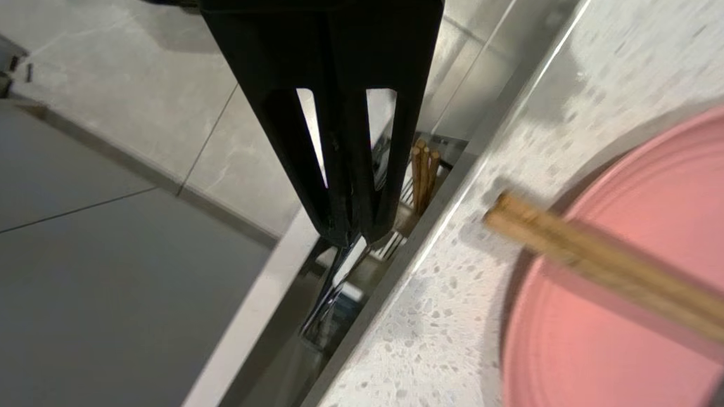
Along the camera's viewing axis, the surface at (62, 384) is 0.41m out.
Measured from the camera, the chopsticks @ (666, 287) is 0.17m away.
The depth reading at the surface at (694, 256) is 0.19m.
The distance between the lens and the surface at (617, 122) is 0.19m.
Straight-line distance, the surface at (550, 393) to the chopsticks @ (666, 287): 0.07m.
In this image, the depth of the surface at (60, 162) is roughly 0.86m.
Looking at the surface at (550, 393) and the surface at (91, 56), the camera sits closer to the surface at (550, 393).
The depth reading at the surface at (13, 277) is 0.52m.
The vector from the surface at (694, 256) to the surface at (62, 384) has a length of 0.48m.
